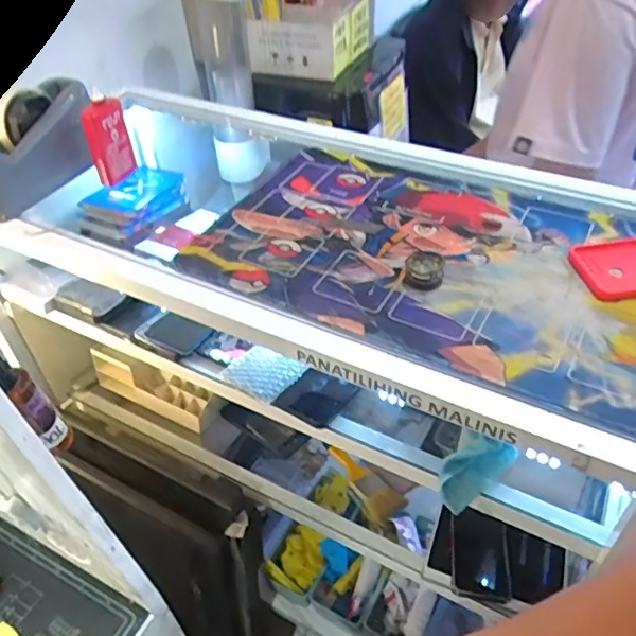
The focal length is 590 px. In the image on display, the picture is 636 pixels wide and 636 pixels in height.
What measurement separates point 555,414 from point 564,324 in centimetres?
10.7

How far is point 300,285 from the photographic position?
1.974 ft

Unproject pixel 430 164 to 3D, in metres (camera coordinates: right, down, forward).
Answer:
(0.149, -0.202, 0.776)

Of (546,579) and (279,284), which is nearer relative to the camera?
(279,284)

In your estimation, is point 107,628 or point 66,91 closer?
point 107,628

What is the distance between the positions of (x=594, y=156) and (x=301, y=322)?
0.528m

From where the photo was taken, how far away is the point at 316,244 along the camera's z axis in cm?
65.0

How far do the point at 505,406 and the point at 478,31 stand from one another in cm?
112.9

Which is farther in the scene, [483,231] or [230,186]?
[230,186]

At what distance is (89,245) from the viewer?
66.4 centimetres

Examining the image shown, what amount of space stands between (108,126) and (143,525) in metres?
0.574

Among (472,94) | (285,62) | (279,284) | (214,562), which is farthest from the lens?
(472,94)

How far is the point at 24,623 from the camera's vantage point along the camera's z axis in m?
0.648

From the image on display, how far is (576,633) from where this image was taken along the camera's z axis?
0.364 meters

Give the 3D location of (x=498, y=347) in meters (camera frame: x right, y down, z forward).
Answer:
(0.164, 0.027, 0.535)

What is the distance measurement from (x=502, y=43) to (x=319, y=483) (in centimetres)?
105.1

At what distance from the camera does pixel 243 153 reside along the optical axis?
3.513ft

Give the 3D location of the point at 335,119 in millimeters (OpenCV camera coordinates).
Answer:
(32, -362, 1071)

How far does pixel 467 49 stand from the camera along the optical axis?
4.306 feet

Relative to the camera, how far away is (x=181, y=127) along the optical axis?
101.3cm

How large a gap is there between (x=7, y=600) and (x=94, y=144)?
53.6 centimetres

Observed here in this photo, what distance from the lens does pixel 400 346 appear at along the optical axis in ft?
1.765

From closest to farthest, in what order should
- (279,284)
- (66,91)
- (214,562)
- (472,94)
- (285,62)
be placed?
(279,284), (66,91), (214,562), (285,62), (472,94)
